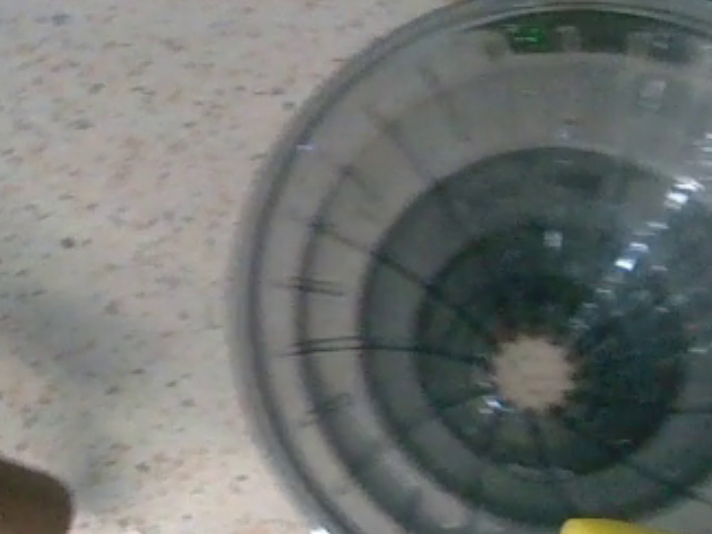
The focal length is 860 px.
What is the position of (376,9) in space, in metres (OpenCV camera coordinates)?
(0.005, -0.073, 0.245)

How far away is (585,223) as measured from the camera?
0.180 metres

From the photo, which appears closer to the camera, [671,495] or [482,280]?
[671,495]

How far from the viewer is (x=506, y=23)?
15.0 cm

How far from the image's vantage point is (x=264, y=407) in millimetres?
135

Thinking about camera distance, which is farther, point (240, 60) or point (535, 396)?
point (240, 60)

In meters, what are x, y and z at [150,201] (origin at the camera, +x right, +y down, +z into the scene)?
(-0.058, -0.019, 0.237)

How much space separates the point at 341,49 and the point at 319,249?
10.6cm

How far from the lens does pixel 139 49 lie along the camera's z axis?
0.825ft

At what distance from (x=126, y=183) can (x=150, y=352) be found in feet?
0.164

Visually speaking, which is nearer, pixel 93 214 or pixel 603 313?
pixel 603 313

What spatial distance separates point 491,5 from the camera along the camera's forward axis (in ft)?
0.491

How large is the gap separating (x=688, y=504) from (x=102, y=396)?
0.143 meters

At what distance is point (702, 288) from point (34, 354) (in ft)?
0.543

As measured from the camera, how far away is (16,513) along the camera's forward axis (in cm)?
17.5

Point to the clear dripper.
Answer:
(548,350)

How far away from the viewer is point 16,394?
0.742ft

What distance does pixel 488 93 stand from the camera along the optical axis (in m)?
0.159
